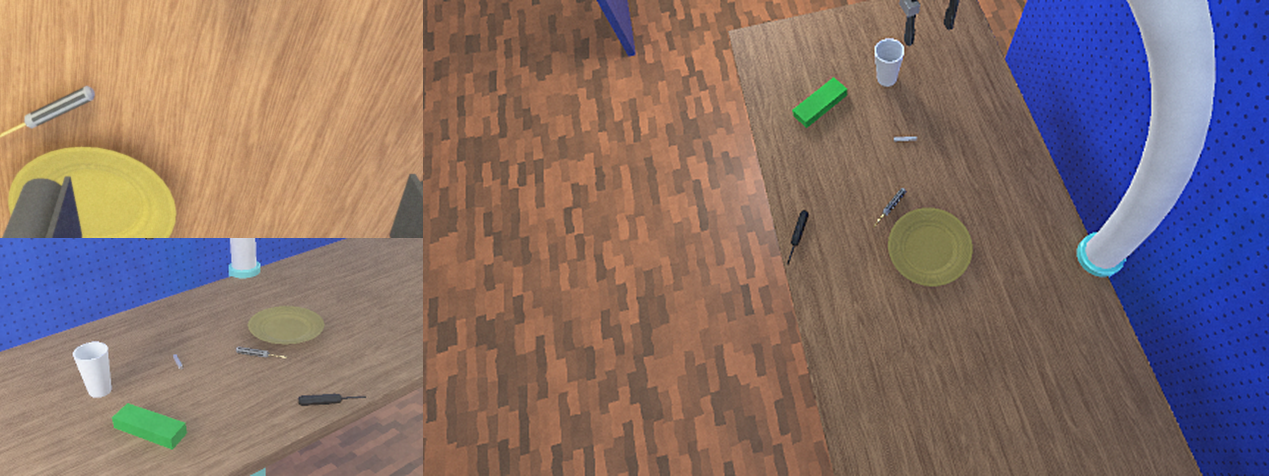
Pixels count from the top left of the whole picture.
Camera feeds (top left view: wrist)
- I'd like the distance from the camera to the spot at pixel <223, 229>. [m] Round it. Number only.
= 0.52
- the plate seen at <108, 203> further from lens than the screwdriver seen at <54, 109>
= yes
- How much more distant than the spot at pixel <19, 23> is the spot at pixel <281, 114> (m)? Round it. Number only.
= 0.06
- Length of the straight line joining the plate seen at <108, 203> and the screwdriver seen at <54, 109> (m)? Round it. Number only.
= 0.13
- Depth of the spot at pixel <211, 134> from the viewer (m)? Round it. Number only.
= 0.45
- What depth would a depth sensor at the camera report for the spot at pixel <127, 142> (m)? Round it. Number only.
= 0.45
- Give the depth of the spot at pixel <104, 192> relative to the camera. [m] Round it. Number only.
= 0.48
